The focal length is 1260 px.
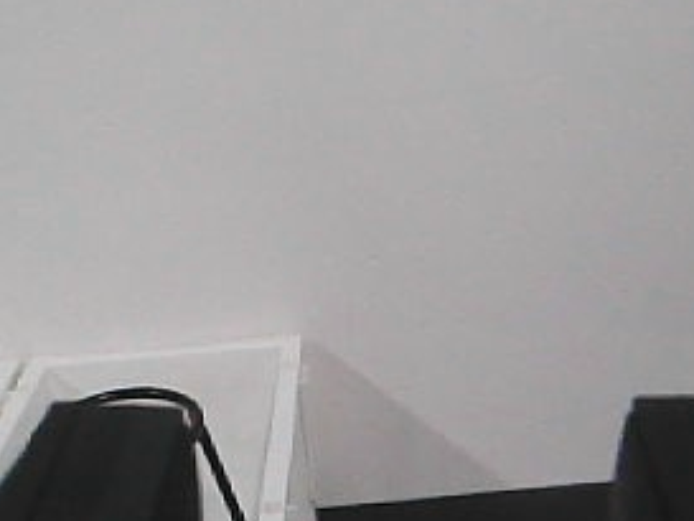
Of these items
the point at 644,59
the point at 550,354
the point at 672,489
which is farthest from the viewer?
the point at 550,354

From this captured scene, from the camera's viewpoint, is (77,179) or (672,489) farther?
(77,179)

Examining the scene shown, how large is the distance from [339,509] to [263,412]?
3.45 inches

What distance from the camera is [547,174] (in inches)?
27.30

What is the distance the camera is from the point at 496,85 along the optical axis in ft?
2.214

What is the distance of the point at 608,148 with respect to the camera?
688 millimetres

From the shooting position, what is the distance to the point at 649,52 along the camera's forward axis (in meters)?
0.668

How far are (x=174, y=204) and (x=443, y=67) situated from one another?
0.546ft

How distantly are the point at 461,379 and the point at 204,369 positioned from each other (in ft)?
0.484

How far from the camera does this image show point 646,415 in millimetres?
110

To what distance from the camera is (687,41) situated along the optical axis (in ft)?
2.186

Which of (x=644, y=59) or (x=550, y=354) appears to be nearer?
(x=644, y=59)

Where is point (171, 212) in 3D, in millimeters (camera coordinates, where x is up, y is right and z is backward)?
(27, -97, -701)

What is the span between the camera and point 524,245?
0.708 meters

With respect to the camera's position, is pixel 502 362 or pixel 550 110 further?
pixel 502 362

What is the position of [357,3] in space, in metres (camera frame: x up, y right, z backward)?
(0.136, 0.005, -0.658)

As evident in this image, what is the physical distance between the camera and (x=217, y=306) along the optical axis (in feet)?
2.368

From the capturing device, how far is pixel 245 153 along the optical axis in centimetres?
68.9

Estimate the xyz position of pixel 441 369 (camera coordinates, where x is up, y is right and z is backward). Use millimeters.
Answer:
(-63, 55, -736)

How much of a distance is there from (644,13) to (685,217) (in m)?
0.120

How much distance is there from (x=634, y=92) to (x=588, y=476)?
0.236 m

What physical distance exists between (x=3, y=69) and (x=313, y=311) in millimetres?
214

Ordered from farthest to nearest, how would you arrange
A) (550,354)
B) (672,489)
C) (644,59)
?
(550,354) → (644,59) → (672,489)
